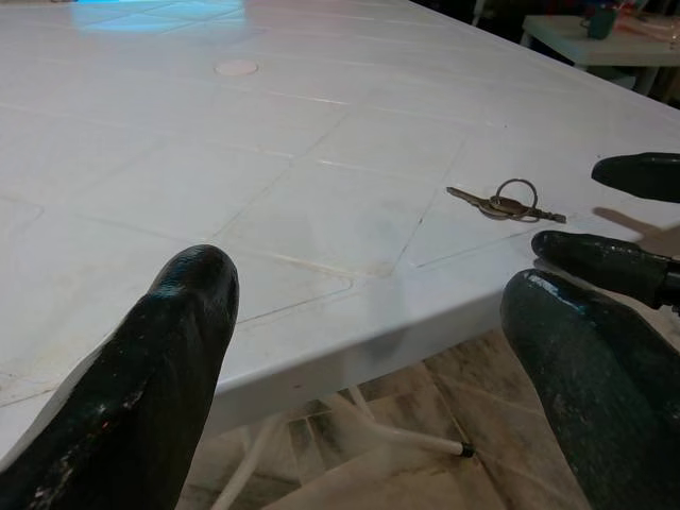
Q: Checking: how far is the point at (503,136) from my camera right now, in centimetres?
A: 37.6 cm
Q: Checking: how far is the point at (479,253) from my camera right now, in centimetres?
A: 26.1 cm
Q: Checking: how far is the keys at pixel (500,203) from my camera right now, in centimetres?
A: 29.5 cm
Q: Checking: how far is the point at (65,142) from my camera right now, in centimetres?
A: 35.3 cm
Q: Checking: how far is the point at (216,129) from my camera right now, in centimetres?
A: 37.4 cm
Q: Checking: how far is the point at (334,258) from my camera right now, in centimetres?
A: 25.4 cm
